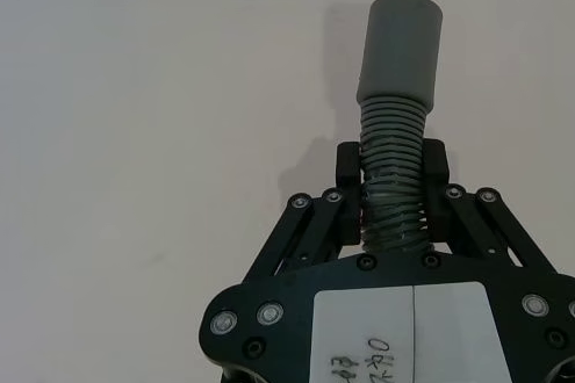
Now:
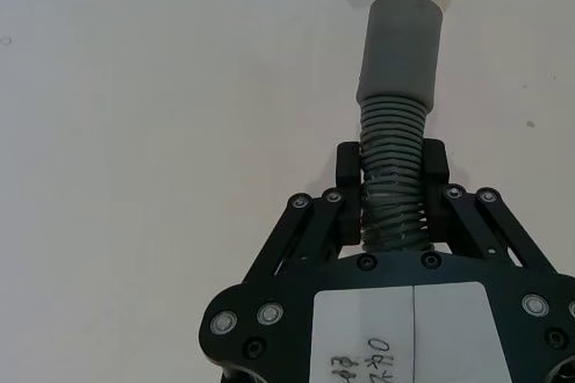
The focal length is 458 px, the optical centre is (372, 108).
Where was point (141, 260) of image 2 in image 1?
out of view
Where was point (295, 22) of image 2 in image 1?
out of view
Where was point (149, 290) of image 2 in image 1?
out of view
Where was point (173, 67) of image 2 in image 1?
out of view
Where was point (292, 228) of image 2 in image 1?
on the gripper
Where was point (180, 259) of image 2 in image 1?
[5, 218]
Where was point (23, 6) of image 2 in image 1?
out of view
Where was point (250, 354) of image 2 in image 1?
on the gripper
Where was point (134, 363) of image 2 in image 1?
out of view
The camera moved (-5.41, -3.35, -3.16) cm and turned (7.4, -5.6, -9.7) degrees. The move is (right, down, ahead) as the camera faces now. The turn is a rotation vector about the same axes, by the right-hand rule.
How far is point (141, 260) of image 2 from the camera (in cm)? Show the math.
In image 1: out of view, so can't triangulate
Estimated depth ≈ 25.6 cm
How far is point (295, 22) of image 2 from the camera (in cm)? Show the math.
In image 1: out of view, so can't triangulate
Estimated depth ≈ 33.4 cm
